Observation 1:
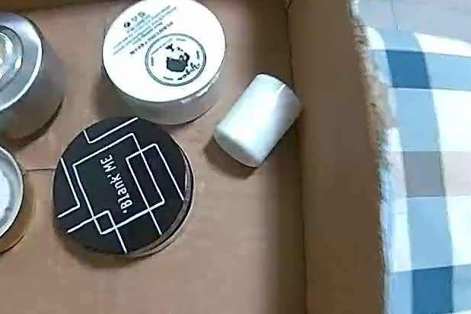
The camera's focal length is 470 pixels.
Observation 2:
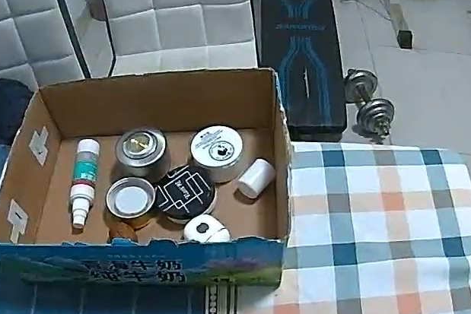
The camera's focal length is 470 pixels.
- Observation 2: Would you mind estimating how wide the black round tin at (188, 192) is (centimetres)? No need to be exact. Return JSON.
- {"estimate_cm": 8}
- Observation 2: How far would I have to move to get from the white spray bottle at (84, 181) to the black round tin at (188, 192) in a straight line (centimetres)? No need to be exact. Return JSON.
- {"estimate_cm": 14}
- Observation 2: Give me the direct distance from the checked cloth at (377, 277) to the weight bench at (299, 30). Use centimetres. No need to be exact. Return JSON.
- {"estimate_cm": 135}
